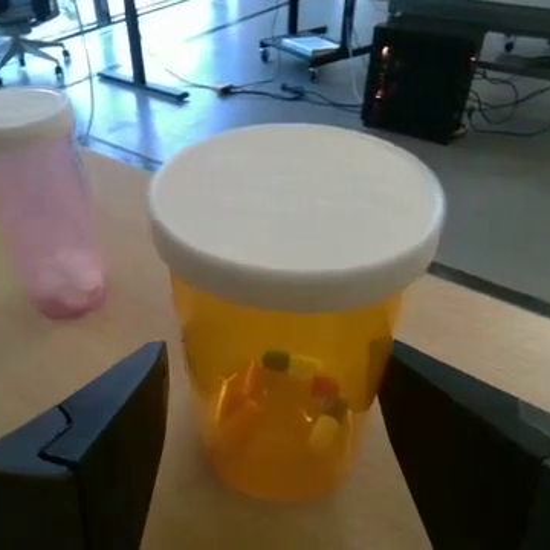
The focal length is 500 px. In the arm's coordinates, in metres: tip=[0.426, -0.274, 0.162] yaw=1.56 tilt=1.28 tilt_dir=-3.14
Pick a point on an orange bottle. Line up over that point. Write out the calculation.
Orange bottle: at (291, 367)
Spot straight below the gripper: (282, 361)
Offset right in the picture ≈ -0.001 m
Offset up in the picture ≈ -0.023 m
Picture right, in the arm's axes = (cos(yaw), sin(yaw)) = (cos(1.56), sin(1.56)) = (0.011, 1.000)
Picture up, in the arm's axes = (-sin(yaw), cos(yaw)) = (-1.000, 0.011)
Move = offset right * picture right + offset up * picture up = -0.001 * (0.011, 1.000) + (-0.023) * (-1.000, 0.011) = (0.023, -0.001) m
Target = tip + move = (0.426, -0.274) + (0.023, -0.001) = (0.449, -0.275) m
Distance to move = sqrt(0.023^2 + (-0.001)^2) = 0.023 m
Lined up already (within 0.02 m)? 0.023 >= 0.02, so no
